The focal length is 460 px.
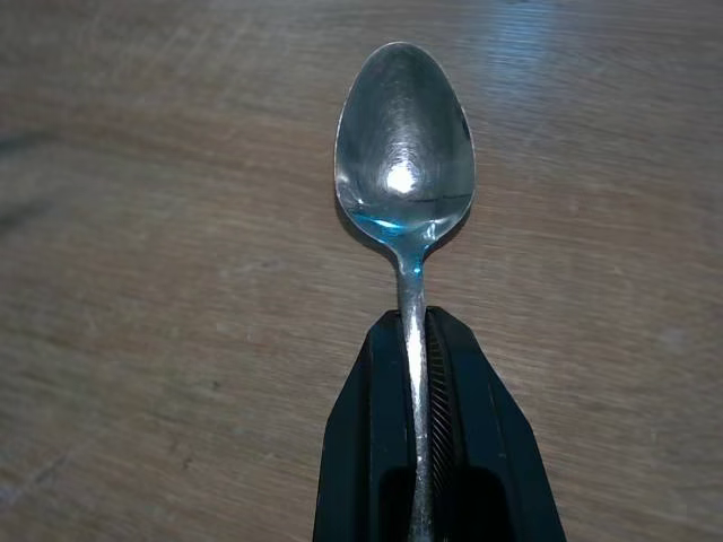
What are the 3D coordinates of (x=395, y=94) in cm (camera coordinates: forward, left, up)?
(12.8, -0.9, 4.8)

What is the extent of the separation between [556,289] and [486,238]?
0.074ft

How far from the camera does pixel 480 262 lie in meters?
0.12

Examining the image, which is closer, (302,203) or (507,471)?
(507,471)

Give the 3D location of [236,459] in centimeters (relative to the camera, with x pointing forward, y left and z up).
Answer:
(10.5, 2.9, -4.4)

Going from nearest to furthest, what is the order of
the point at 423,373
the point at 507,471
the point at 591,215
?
the point at 507,471, the point at 423,373, the point at 591,215

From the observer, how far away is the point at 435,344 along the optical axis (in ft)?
0.30

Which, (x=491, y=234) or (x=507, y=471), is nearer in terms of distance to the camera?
(x=507, y=471)

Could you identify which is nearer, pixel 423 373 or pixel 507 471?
pixel 507 471

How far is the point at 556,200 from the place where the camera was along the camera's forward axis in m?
0.13

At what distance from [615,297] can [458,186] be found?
50 millimetres

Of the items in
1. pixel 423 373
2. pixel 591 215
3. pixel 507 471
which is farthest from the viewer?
pixel 591 215

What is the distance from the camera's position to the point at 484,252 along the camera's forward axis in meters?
0.13

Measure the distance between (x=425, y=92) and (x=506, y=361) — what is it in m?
0.08

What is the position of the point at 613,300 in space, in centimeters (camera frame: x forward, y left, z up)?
(11.8, -6.4, -0.9)

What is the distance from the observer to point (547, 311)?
0.12 m

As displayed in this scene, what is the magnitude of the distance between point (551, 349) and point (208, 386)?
0.09 meters

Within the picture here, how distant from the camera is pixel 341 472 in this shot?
6.9 centimetres

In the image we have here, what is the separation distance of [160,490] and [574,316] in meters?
0.11

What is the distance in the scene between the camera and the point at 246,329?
4.69 inches

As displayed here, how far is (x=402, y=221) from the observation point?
0.412ft

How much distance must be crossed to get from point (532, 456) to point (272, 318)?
7.4cm

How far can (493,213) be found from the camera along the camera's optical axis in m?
0.13
